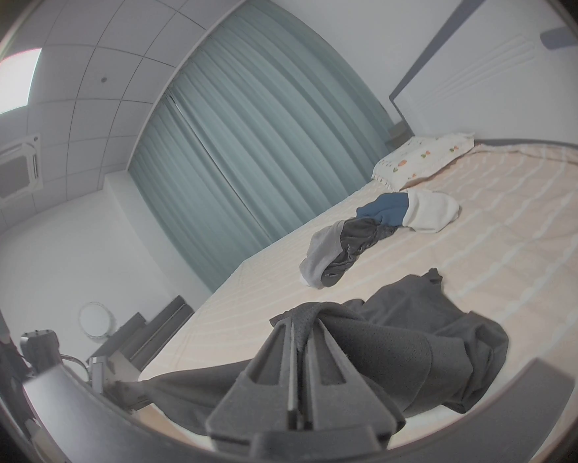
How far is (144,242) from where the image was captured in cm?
218.1

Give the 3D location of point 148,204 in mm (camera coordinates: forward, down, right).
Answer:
(2420, -464, -2419)

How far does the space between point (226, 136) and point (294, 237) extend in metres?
1.349

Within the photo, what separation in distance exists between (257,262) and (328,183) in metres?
0.978

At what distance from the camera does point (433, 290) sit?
192 mm

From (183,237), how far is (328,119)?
8.275ft

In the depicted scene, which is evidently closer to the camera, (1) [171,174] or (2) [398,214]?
(2) [398,214]

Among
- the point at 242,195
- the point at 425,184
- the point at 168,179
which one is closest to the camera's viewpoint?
the point at 425,184

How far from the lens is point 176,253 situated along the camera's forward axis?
2.542m

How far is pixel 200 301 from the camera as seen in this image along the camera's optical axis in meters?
2.525

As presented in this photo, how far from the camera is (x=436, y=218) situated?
0.322 m

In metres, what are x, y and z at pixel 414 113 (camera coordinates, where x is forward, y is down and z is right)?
(0.767, -0.731, 0.768)

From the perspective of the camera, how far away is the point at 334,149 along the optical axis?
1458mm

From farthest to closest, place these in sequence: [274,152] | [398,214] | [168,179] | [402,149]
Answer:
[168,179] > [274,152] > [402,149] > [398,214]

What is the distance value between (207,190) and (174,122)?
3.493ft

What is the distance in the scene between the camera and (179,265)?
2505 millimetres

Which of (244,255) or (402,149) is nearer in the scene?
(402,149)

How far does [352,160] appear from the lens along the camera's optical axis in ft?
4.778

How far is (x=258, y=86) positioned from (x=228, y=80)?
15.35 inches

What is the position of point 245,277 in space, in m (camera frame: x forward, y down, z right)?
(1.159, 0.318, -0.303)

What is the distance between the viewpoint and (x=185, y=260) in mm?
2631

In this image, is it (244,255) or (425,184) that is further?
(244,255)

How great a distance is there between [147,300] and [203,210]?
1.692 metres
